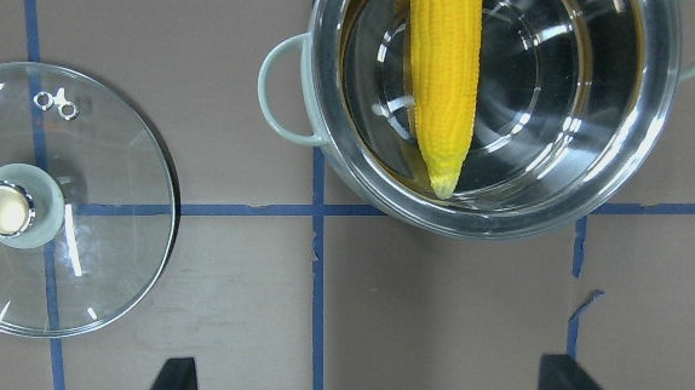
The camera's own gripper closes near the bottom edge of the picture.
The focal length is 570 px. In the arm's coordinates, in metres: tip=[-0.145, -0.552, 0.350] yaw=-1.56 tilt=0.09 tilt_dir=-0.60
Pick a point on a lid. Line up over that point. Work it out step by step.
Lid: at (53, 211)
Going straight down, the gripper lands at: (328, 225)
Offset right in the image: about -0.225 m
Offset up in the image: about 0.021 m
Image right, in the arm's axes = (cos(yaw), sin(yaw)) = (cos(-1.56), sin(-1.56)) = (0.011, -1.000)
Image up, in the arm's axes = (-sin(yaw), cos(yaw)) = (1.000, 0.011)
Move = offset right * image right + offset up * image up = -0.225 * (0.011, -1.000) + 0.021 * (1.000, 0.011) = (0.019, 0.225) m
Target = tip + move = (-0.145, -0.552) + (0.019, 0.225) = (-0.126, -0.327) m
Length of the move = sqrt(0.019^2 + 0.225^2) = 0.226 m
Already lined up (within 0.02 m)? 0.226 >= 0.02, so no
